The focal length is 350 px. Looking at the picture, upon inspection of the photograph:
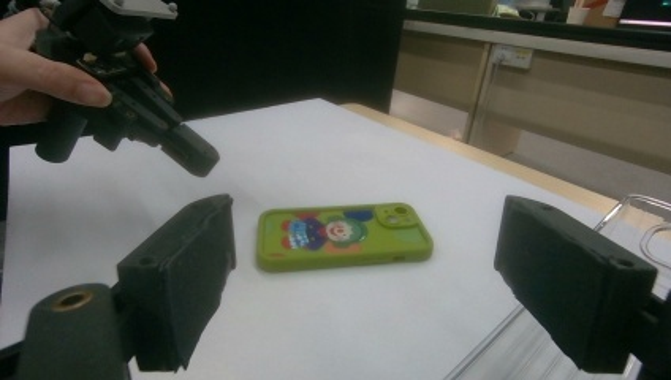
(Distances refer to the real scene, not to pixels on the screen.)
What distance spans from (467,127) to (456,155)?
1.460 meters

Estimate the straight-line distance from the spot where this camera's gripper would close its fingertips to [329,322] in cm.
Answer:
15.1

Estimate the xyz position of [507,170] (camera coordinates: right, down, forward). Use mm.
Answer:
(251, -30, 503)

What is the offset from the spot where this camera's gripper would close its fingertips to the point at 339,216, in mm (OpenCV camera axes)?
(-5, 18, 217)

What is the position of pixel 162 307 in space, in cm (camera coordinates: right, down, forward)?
(-3.1, 2.1, 6.2)

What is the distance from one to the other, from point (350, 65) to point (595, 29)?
3.201 ft

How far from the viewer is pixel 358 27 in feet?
5.029

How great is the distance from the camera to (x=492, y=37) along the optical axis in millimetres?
1549

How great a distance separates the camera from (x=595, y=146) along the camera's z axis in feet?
4.646

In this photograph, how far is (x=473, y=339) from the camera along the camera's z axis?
229 mm

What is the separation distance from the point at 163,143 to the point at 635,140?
1663 mm

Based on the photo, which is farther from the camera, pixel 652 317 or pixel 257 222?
pixel 257 222

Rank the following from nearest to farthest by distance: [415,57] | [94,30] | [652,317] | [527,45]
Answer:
[652,317] → [94,30] → [527,45] → [415,57]

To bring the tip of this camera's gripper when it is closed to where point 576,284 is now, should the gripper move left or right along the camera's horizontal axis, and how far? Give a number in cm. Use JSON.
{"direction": "right", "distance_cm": 4.1}

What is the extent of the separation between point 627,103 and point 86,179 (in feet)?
5.515

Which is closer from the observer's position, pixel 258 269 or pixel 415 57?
pixel 258 269

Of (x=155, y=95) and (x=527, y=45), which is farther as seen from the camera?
(x=527, y=45)

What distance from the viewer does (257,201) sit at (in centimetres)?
36.6

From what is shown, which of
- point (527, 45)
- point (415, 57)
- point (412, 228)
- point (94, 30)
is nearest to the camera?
point (94, 30)

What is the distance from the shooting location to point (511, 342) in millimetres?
228

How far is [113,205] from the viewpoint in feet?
1.134

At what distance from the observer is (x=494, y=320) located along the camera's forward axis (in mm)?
244

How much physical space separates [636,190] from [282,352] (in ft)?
7.501

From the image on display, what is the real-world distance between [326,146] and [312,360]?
336 millimetres

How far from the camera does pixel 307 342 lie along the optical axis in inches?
8.76

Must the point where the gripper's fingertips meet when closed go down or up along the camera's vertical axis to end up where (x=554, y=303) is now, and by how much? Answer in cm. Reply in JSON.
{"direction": "down", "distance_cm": 1.8}

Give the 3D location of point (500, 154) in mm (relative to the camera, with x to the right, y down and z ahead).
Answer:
(1008, -221, 2092)
